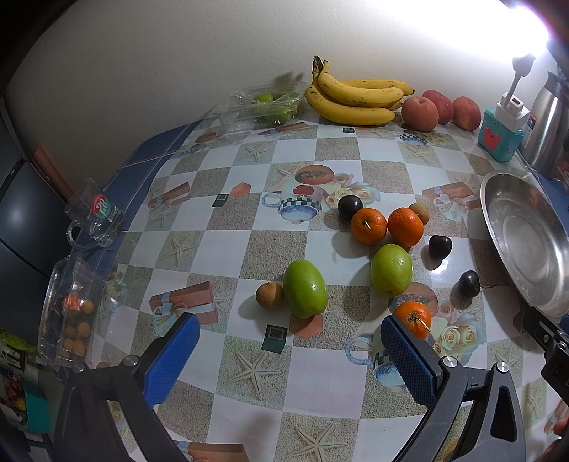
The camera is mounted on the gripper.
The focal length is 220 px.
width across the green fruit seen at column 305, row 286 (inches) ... 1.3
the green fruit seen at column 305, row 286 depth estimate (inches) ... 6.8
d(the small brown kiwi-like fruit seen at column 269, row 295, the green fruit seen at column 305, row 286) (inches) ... 1.3
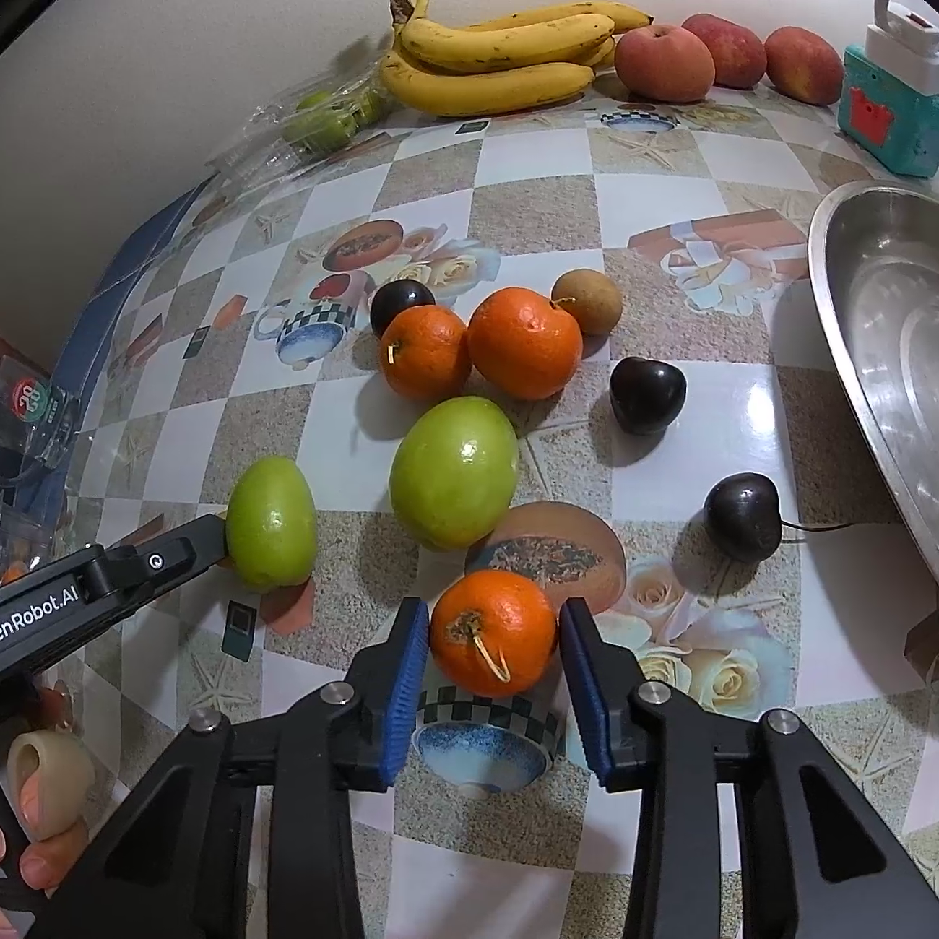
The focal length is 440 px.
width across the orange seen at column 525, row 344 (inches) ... 1.5
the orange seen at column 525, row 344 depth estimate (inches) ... 5.2
